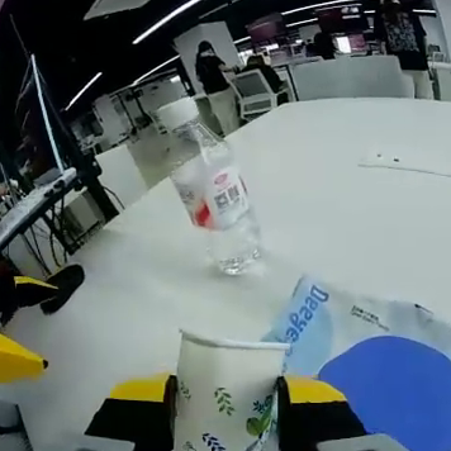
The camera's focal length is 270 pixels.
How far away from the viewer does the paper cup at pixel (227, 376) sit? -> Roughly 0.100 m.
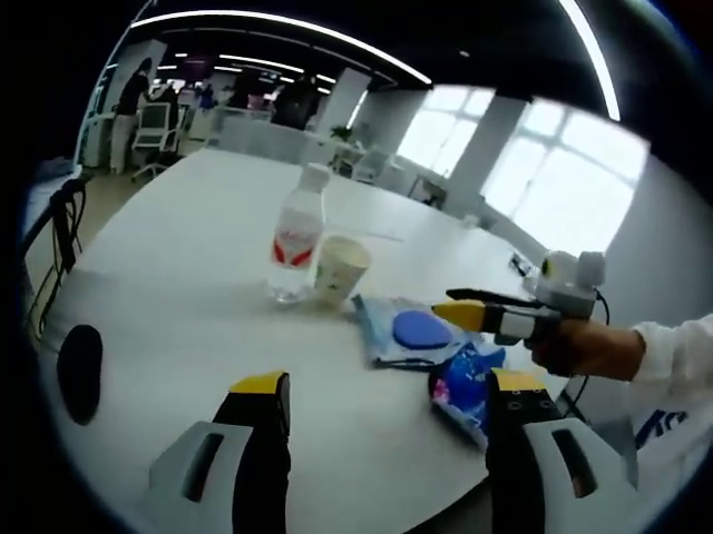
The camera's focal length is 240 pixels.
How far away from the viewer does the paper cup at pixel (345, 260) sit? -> Roughly 0.285 m.
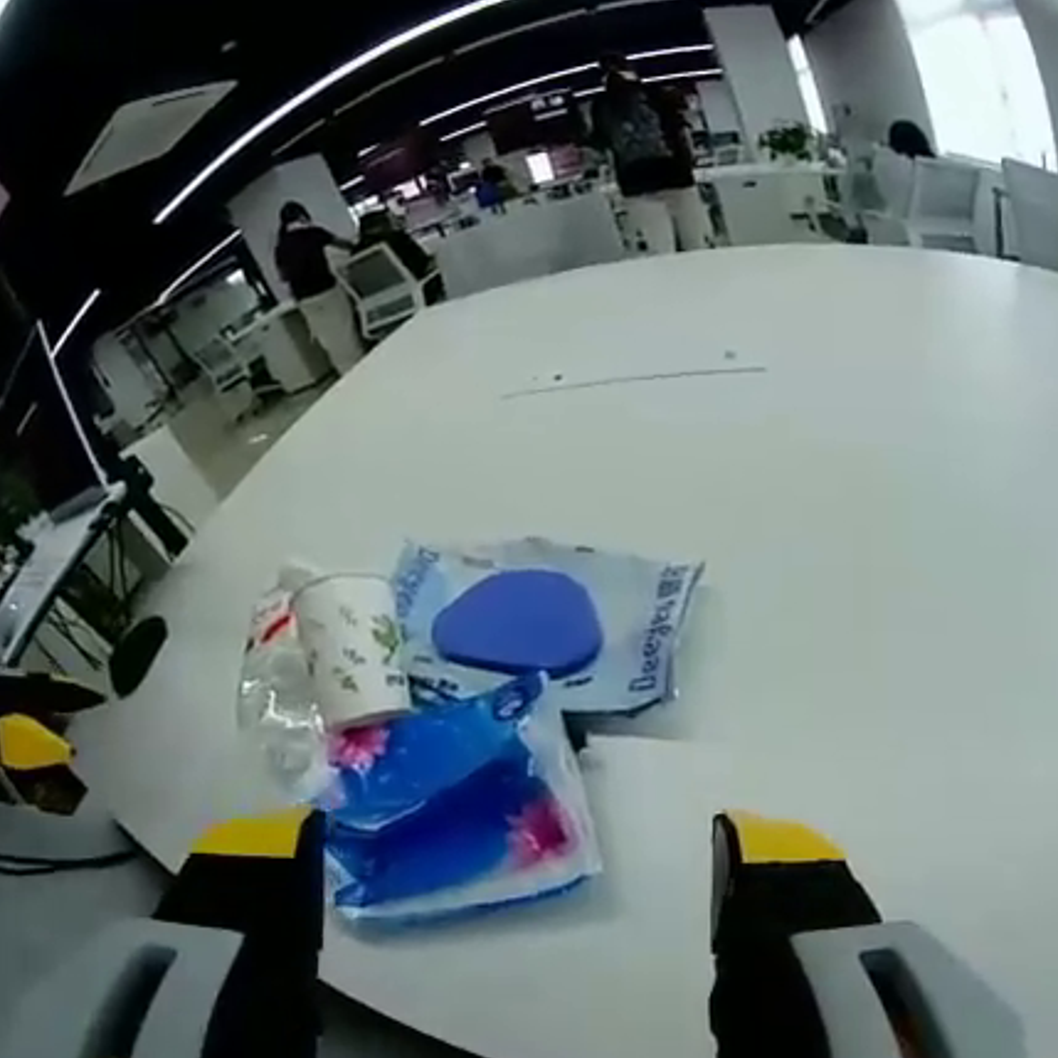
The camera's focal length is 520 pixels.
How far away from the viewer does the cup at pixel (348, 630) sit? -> Roughly 0.274 m.
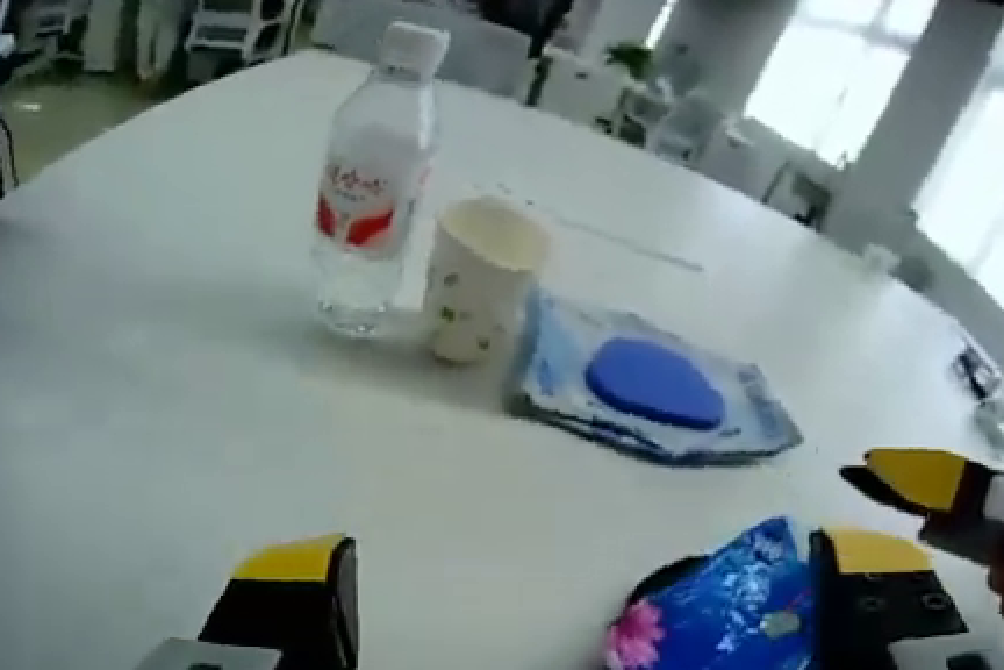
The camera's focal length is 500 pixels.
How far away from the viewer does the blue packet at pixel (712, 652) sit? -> Roughly 0.167 m.
